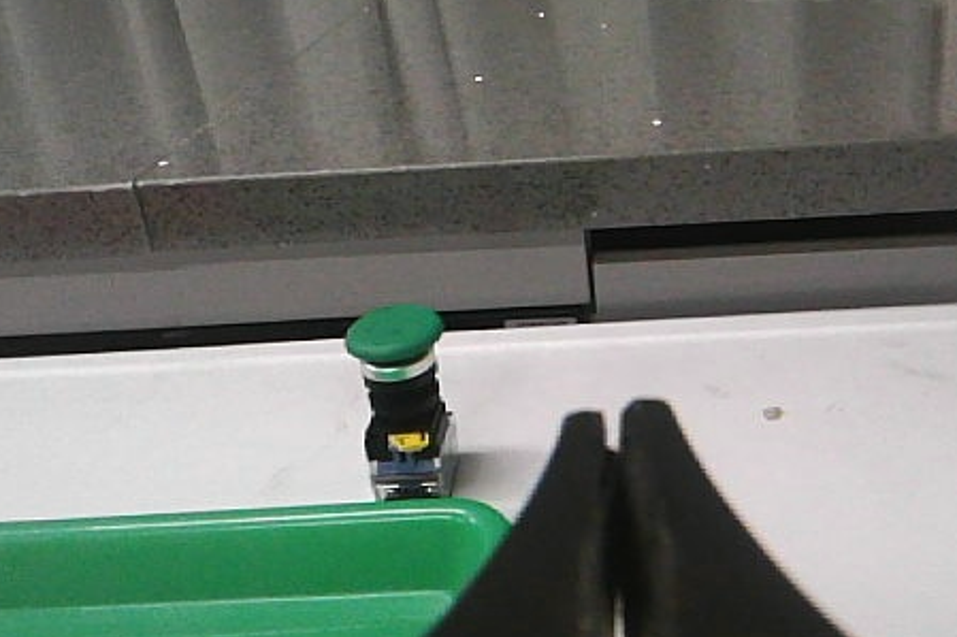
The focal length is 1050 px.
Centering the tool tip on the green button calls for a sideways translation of 9.0 cm left.
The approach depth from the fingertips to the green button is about 26.7 cm.
